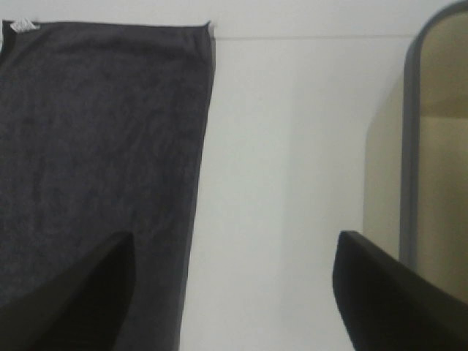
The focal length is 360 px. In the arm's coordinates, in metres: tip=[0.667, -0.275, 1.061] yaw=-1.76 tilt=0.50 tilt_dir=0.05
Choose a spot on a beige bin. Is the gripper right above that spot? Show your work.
Beige bin: at (439, 146)
Where the gripper would land: (261, 219)
Offset right in the image ≈ 0.207 m
Offset up in the image ≈ 0.088 m
Image right, in the arm's axes = (cos(yaw), sin(yaw)) = (cos(-1.76), sin(-1.76)) = (-0.188, -0.982)
Image up, in the arm's axes = (-sin(yaw), cos(yaw)) = (0.982, -0.188)
Move = offset right × image right + offset up × image up = 0.207 × (-0.188, -0.982) + 0.088 × (0.982, -0.188) = (0.047, -0.220) m
Goal = tip + move = (0.667, -0.275) + (0.047, -0.220) = (0.714, -0.495) m
Length of the move = √(0.047² + (-0.220)²) = 0.225 m
Lined up (within 0.02 m)? 0.225 ≥ 0.02, so no
